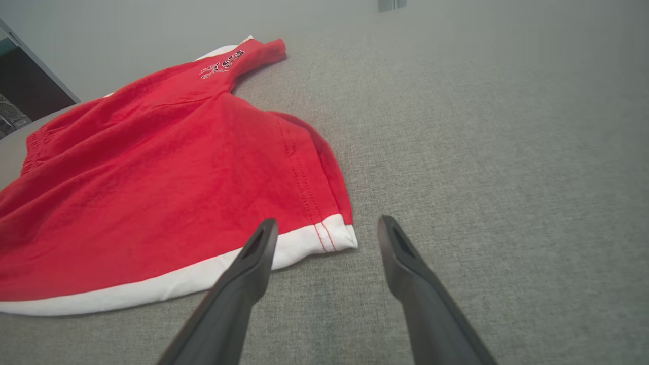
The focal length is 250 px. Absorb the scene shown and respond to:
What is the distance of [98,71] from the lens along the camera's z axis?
2.218ft

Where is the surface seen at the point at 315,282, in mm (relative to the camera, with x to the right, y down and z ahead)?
(-4, 39, 123)

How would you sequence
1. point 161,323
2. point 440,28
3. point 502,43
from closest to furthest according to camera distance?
point 161,323 → point 502,43 → point 440,28

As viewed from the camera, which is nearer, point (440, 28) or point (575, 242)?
point (575, 242)

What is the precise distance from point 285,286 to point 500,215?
0.365 feet

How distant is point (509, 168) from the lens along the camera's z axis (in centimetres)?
13.4

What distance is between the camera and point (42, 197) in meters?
0.182

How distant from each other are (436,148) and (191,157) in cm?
17.7

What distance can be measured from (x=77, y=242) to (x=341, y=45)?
292 mm

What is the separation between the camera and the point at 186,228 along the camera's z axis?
15.7cm

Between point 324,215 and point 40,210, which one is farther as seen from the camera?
point 40,210

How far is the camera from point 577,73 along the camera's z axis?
0.548 feet

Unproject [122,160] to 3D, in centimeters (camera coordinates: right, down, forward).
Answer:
(-16.8, -3.6, 20.5)

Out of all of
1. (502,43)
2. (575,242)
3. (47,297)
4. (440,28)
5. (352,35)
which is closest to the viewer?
(575,242)

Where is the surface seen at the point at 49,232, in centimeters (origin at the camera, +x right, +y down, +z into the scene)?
(-20.2, 2.1, 17.6)

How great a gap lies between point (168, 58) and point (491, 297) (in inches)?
33.21

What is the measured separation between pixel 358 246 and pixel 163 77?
0.326 metres

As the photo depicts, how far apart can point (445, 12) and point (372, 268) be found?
0.307 metres

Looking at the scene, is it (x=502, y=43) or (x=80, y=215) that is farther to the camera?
(x=502, y=43)

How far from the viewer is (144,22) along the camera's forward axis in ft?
1.923

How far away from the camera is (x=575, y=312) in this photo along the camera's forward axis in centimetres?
9.6

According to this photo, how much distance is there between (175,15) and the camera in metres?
0.578

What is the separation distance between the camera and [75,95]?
728 mm
